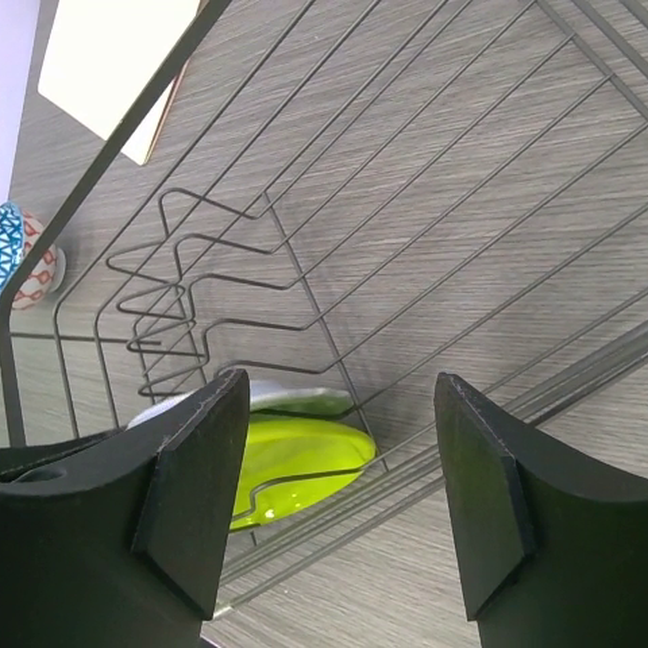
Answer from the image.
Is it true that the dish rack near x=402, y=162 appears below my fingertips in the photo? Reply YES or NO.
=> NO.
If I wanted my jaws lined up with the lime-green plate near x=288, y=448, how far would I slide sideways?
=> 1.0 inches to the left or so.
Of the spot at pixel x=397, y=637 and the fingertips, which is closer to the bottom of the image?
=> The spot at pixel x=397, y=637 is closer to the bottom edge than the fingertips.
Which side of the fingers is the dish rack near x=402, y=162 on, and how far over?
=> Approximately 1.4 inches to the right.
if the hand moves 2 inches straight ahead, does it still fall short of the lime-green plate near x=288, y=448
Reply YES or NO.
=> NO
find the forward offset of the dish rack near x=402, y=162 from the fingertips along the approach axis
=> Still 7.8 inches.
